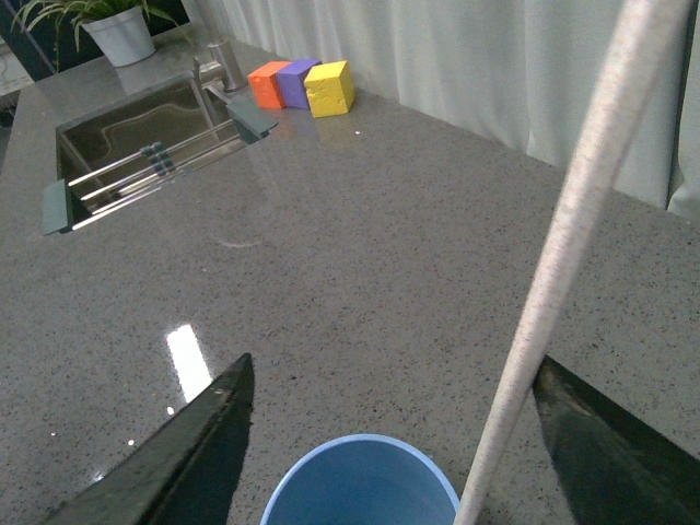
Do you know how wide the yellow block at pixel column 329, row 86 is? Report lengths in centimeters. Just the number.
7.1
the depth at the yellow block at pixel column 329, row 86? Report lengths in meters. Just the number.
0.649
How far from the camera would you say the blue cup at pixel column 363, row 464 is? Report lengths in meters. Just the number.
0.198
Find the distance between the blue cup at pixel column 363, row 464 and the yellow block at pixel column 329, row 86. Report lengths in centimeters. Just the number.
57.8
